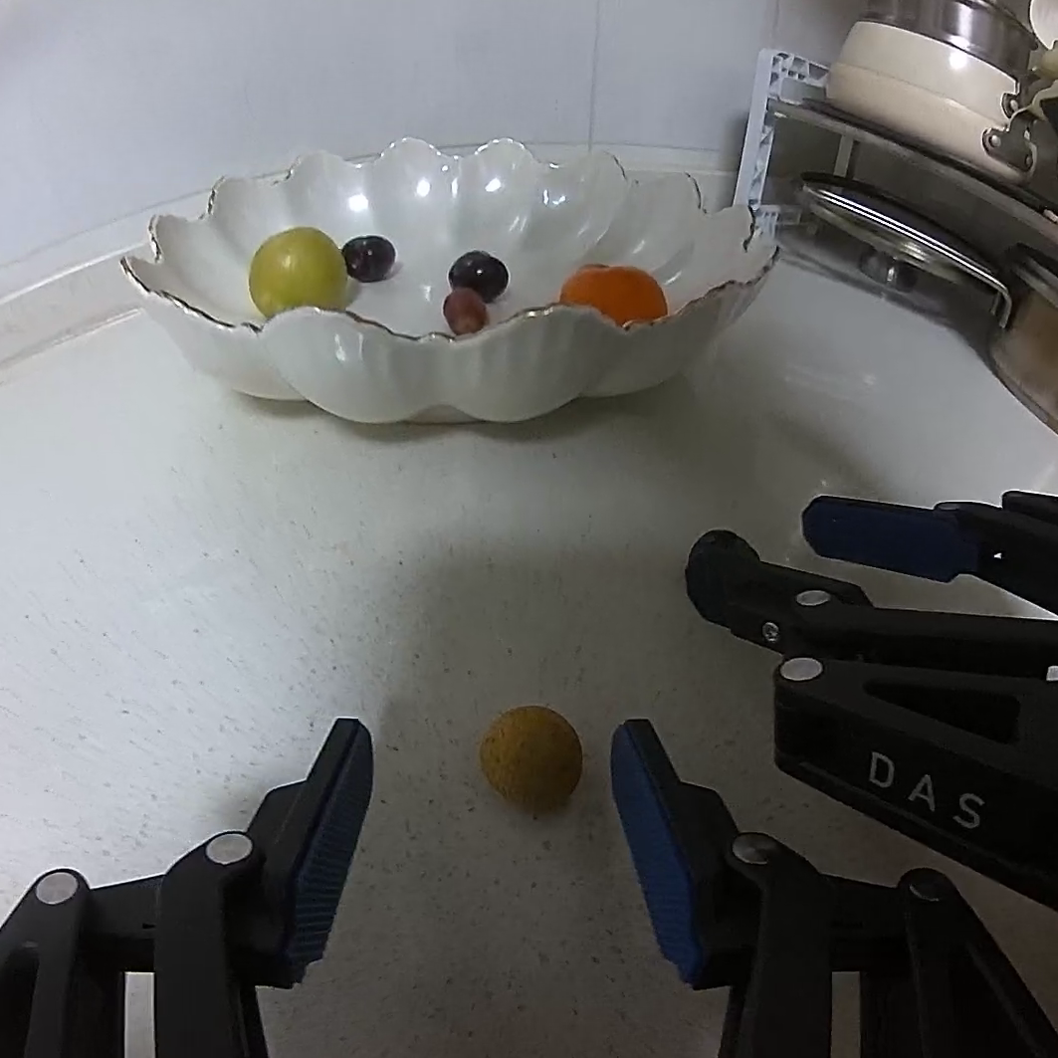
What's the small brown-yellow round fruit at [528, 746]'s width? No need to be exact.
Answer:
1 inch or so.
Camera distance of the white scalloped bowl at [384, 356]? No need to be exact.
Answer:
Close to 6 inches.
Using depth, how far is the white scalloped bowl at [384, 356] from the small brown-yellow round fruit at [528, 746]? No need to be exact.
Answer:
4 inches or so.
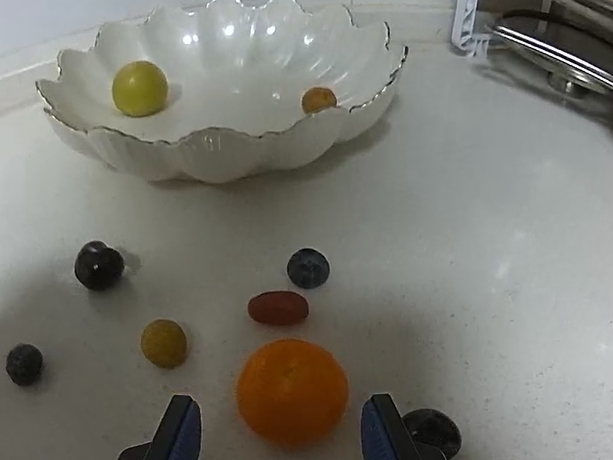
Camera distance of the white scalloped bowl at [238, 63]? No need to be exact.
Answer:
Close to 16 inches.
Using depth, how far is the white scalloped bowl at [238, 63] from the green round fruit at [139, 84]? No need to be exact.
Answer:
5 inches or so.
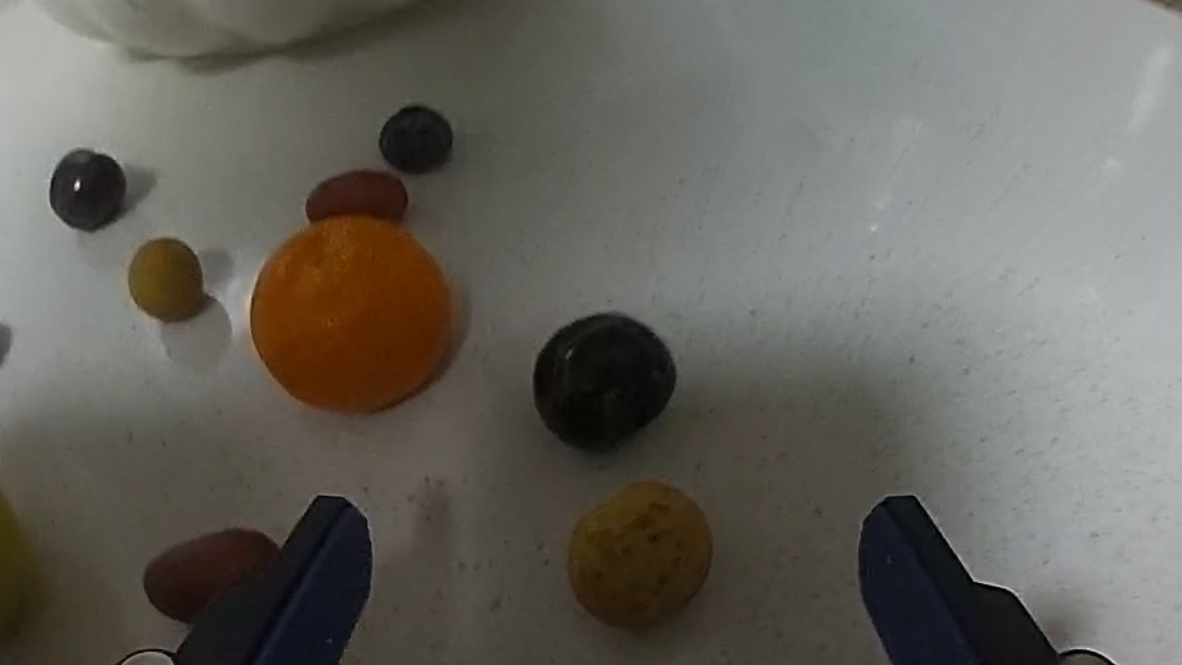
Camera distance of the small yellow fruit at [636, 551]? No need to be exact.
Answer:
Close to 5 inches.
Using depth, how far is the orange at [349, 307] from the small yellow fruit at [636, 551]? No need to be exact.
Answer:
3 inches or so.
